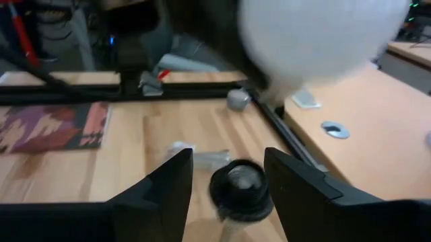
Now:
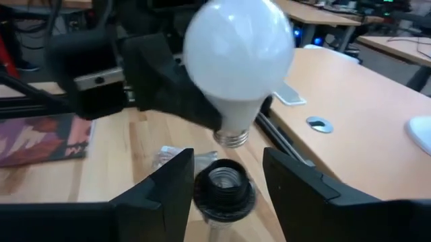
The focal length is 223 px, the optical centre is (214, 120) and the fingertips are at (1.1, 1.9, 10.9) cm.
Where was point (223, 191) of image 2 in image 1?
[240, 192]
